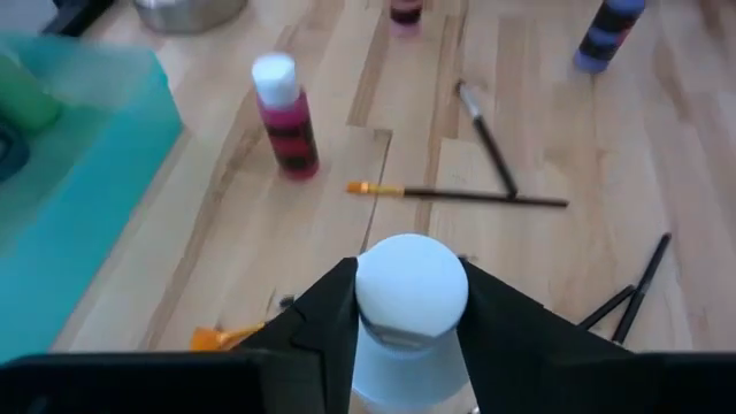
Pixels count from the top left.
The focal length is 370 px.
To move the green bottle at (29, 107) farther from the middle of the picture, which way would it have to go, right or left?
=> left
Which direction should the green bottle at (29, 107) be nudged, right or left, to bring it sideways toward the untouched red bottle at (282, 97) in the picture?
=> right
